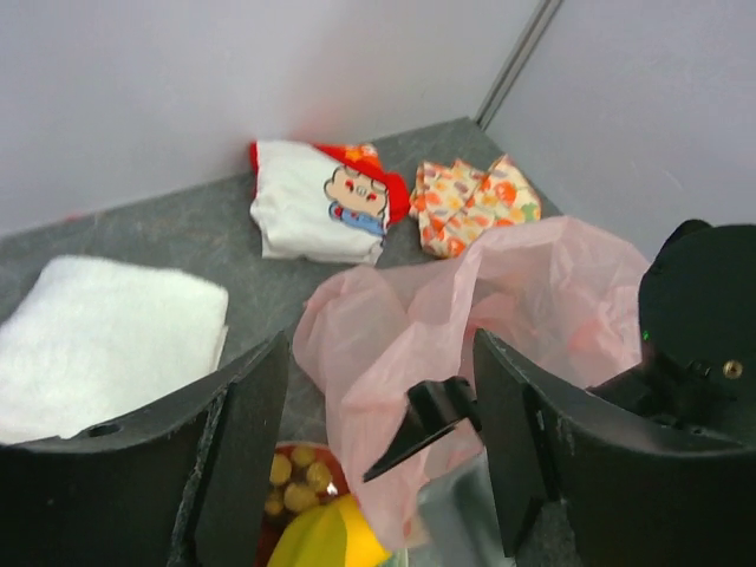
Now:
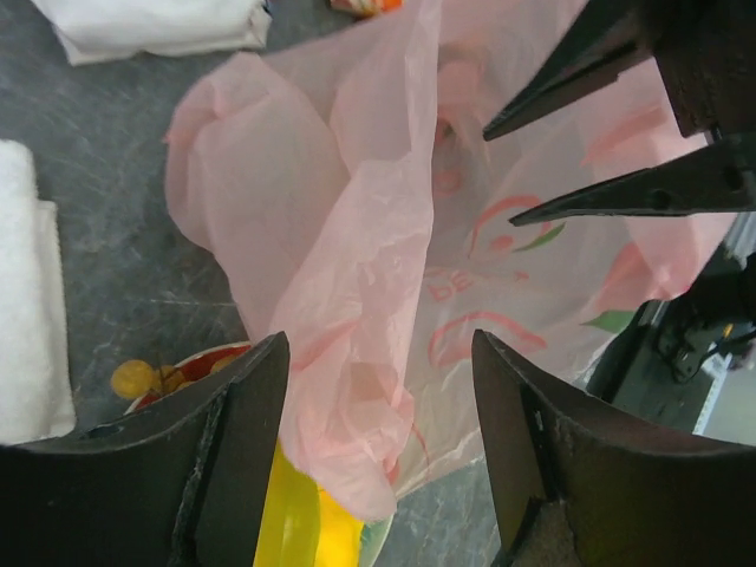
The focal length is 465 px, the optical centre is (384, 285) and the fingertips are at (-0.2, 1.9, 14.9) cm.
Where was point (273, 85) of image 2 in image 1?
[379, 283]
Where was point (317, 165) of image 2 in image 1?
[395, 331]
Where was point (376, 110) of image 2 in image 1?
[437, 303]
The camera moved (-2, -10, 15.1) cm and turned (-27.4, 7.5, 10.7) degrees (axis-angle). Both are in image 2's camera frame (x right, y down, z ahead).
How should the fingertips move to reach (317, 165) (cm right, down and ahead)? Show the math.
In image 1: (395, 331)
Lens distortion: small
With the camera's turn undone = (395, 331) rotated by (27.4, -7.5, -10.7) degrees = (318, 103)
Disparity in y = 103 − 165 = -62 px
Pixels from centre = 103 − 285 = -182 px
Depth = (focal length × move down − pixels from centre × move ahead) / disparity = (465 × (-10) − (-182) × 15.1) / (-62) = (-4650 − (-2748.2)) / (-62) = -1901.8 / (-62) = 30.7 cm
Right of the camera = (x − centre x) × depth / focal length = (317 − 384) × 30.7 / 465 = -4.4 cm
Down from the camera = (y − centre y) × depth / focal length = (165 − 285) × 30.7 / 465 = -7.9 cm
From the fingertips = (right, down, depth) − fingertips = (-4.4, -7.9, 30.7) − (-0.2, 1.9, 14.9) = (-4.2, -9.8, 15.8) cm
Between the fingers? no
